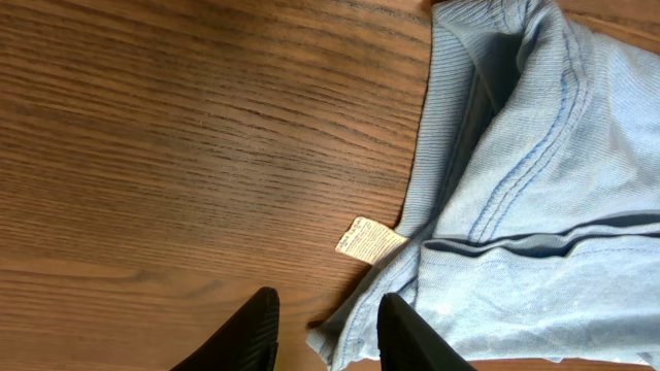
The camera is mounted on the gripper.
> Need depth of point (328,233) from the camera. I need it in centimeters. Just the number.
16.4
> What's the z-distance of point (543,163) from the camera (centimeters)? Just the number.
12.4
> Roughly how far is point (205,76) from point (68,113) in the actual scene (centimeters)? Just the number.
5.4
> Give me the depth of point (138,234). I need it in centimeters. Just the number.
16.0
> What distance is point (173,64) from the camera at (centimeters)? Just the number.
11.1
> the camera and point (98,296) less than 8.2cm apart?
No
